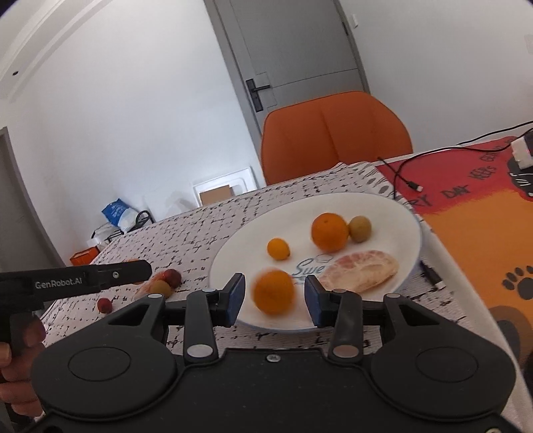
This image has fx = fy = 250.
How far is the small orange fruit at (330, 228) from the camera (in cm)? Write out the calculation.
Actual size ≈ 4.1 cm
Edge pixels: (330, 213), (330, 252)
Apparent size = 252 − 213 = 39 px
Distance from the camera = focal length × actual size / apparent size = 250 × 4.1 / 39 = 26.3 cm
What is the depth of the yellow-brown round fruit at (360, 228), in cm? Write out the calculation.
Actual size ≈ 2.8 cm
Edge pixels: (358, 215), (362, 241)
Apparent size = √((362 − 358)² + (241 − 215)²) = 26 px
Distance from the camera = focal length × actual size / apparent size = 250 × 2.8 / 26 = 26.9 cm
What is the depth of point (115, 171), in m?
1.75
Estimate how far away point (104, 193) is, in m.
1.83
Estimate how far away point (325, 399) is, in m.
0.04
